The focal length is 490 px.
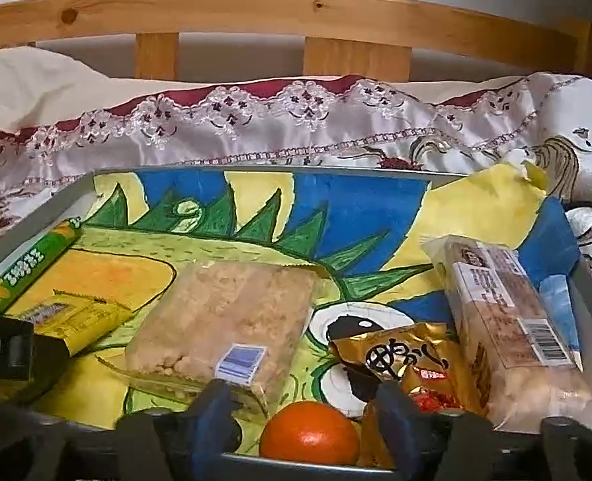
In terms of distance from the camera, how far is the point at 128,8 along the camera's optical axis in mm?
499

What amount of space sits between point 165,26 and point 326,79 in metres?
0.20

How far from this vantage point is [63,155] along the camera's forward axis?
0.46 m

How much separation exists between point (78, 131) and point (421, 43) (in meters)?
0.38

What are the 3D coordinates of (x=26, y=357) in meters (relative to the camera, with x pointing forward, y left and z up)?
(0.144, 0.090, -0.038)

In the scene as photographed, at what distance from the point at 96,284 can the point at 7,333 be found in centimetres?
16.8

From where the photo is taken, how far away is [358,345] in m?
0.21

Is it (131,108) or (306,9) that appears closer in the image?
(131,108)

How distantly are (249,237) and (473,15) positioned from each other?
0.38 m

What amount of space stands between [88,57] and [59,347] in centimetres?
43.1

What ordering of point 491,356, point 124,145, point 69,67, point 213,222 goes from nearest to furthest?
point 491,356
point 213,222
point 124,145
point 69,67

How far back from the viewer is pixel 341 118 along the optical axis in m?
0.44

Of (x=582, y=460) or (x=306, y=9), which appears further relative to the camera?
(x=306, y=9)

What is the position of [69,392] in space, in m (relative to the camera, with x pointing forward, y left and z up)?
(0.211, 0.109, -0.071)

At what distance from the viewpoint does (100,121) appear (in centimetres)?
45.6

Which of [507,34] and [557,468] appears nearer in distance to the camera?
[557,468]

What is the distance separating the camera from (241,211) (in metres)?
0.37

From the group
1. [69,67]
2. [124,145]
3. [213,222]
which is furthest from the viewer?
[69,67]

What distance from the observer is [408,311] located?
26.0cm

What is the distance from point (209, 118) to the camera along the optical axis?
1.460ft

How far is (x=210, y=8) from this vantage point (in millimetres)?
503

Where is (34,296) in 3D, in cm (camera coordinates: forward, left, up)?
(29.2, 17.3, -3.5)

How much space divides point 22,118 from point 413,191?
401mm
